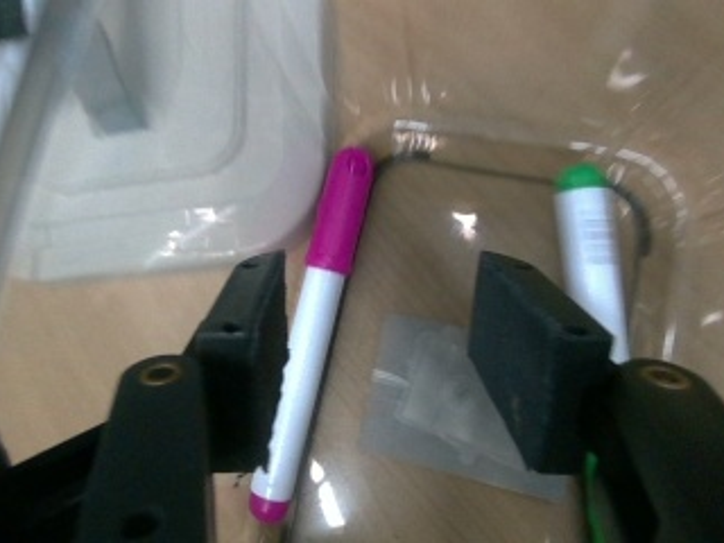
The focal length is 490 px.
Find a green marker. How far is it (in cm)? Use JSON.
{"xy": [591, 256], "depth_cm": 16.8}
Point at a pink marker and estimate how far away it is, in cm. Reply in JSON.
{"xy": [320, 329], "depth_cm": 17.4}
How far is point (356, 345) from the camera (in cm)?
18.4
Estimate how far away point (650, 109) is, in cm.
17.8
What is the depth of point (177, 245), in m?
0.201
